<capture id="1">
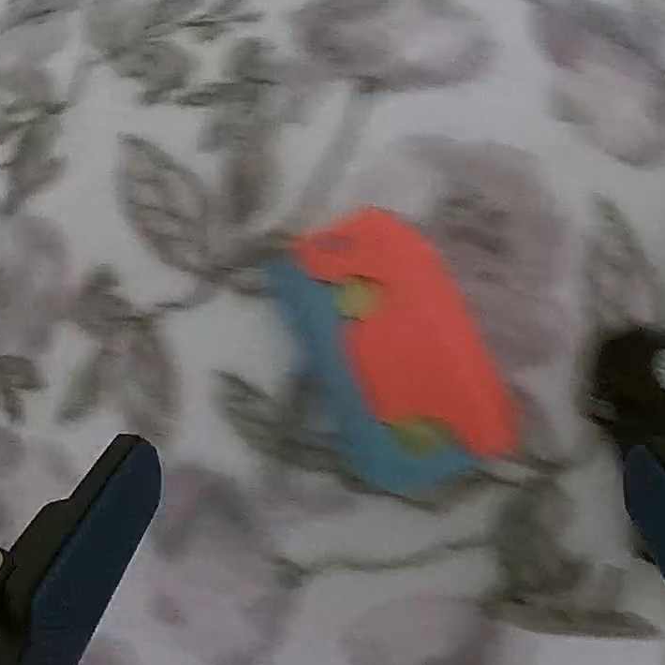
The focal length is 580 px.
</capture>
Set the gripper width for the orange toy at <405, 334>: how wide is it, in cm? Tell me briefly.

Probably around 4.2 cm.

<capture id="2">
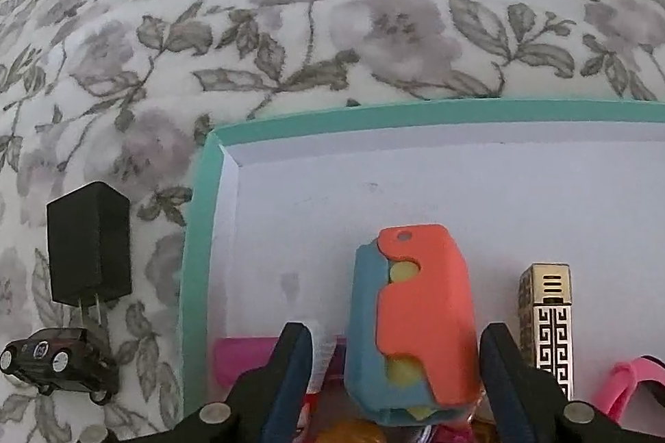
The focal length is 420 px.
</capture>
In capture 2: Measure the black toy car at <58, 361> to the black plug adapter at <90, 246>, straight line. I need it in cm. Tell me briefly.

My estimate is 5.5 cm.

